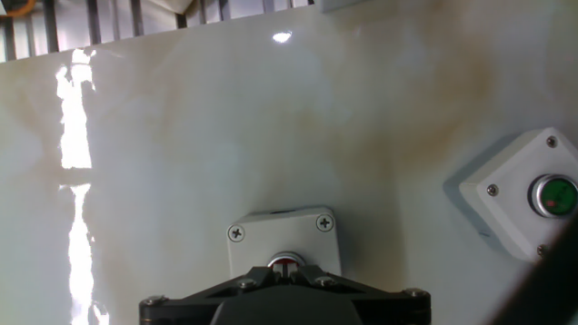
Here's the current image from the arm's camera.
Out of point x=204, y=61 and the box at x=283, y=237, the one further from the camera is point x=204, y=61.
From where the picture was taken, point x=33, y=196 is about 36.5 cm away.
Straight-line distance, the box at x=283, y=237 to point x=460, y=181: 17.2 cm.
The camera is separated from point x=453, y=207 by 34.6 cm.
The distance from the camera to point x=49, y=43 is 37.5 cm.
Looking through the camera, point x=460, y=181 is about 34.7 cm away.
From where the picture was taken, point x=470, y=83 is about 35.1 cm away.
